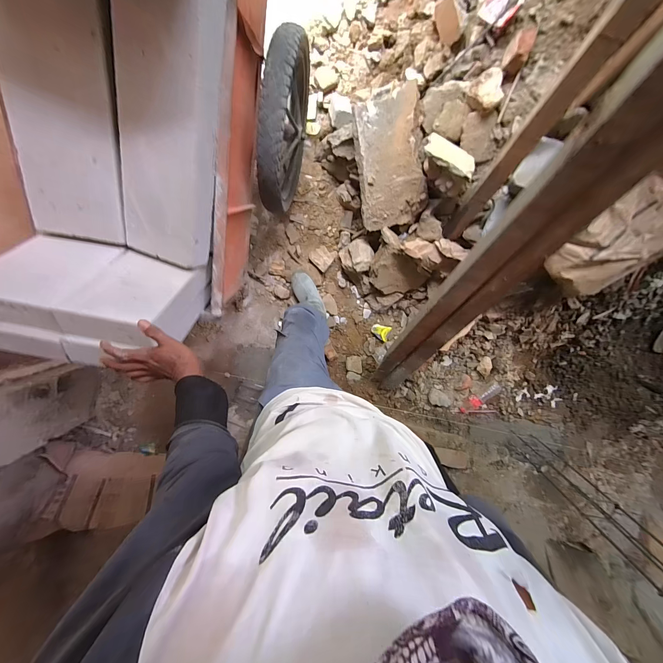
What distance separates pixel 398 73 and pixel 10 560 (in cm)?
234.5

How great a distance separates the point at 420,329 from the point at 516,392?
848 mm

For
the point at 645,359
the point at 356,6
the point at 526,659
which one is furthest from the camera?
the point at 645,359

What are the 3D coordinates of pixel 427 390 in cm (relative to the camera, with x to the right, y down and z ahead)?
(48.8, 30.1, 143.0)

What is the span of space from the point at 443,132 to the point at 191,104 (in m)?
0.772

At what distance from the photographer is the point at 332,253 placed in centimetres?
131.7

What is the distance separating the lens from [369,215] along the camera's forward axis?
1.091 meters

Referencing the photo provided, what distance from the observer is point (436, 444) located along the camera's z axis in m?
1.432

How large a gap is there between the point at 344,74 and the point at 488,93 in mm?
654

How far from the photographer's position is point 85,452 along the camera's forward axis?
1291mm

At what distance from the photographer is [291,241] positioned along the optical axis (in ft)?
4.325

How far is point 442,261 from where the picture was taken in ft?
3.554

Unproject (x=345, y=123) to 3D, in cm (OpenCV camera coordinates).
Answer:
(5.6, -82.1, 111.6)

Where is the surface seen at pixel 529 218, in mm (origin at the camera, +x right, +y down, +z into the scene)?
(416, -237, 592)

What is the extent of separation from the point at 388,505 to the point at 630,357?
1718 mm

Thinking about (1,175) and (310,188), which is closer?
(1,175)

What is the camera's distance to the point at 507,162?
2.662ft

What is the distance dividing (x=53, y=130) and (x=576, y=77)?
3.790 ft

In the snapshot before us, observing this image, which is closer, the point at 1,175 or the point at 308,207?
the point at 1,175

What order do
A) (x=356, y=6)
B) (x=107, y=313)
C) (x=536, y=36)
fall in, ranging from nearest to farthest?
(x=107, y=313)
(x=536, y=36)
(x=356, y=6)

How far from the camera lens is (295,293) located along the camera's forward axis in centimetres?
128.2

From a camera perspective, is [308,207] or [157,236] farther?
[308,207]

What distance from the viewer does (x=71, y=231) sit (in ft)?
2.324
